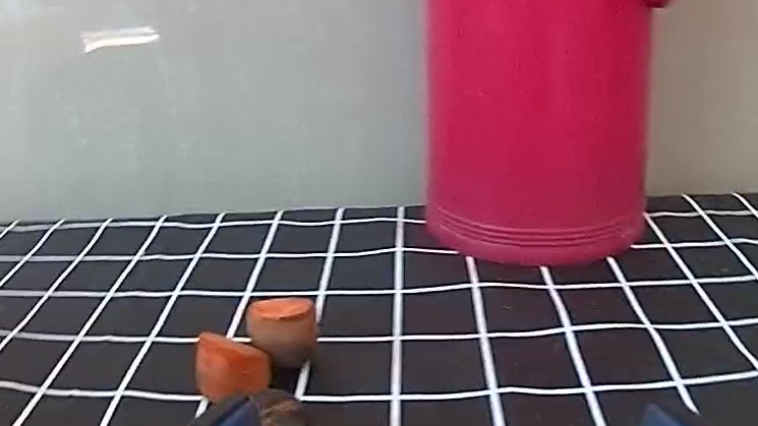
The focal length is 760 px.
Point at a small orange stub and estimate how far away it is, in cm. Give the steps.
Position in the image: (230, 366)
Endpoints: (195, 366), (271, 366)
Span in pixels = 271 − 195 = 76 px
Actual span ≈ 3.0 cm
Distance from the camera = focal length × actual span / span in pixels = 760 × 3.0 / 76 = 30.0 cm
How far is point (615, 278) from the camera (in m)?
0.388
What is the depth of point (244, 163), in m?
0.503
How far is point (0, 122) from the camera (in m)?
0.480
